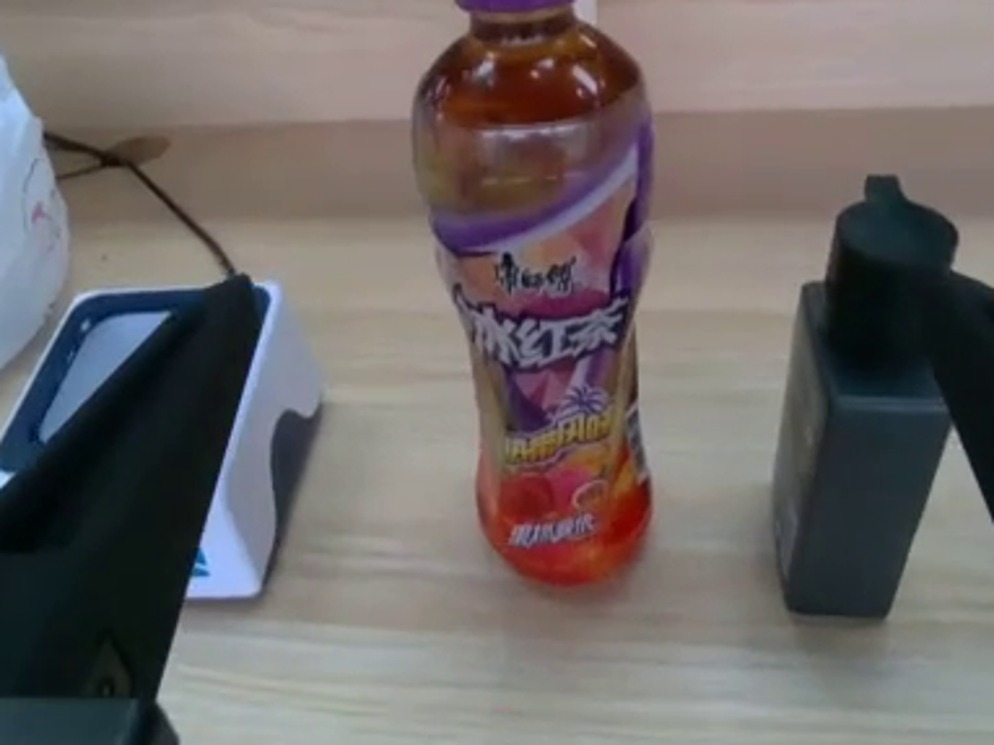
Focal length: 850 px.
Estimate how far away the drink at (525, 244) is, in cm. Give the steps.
Actual span ≈ 5.7 cm
Endpoints: (434, 244), (650, 244)
Span in the image = 650 − 434 = 216 px
Distance = focal length × actual span / span in the image = 850 × 5.7 / 216 = 22.4 cm
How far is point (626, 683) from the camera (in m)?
0.294
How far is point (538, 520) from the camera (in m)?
0.282
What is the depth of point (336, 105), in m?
0.636
